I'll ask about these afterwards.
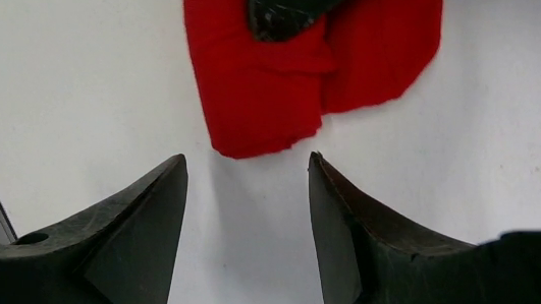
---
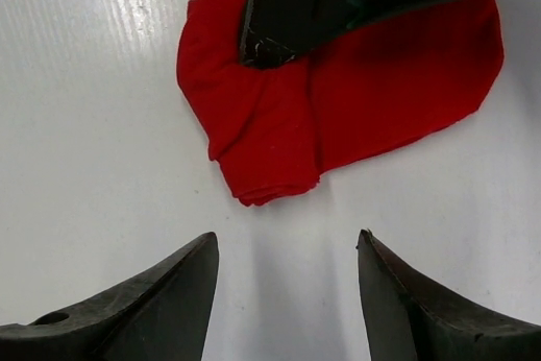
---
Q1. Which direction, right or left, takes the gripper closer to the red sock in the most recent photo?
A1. Right.

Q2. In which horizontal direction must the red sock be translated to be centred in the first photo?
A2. Left.

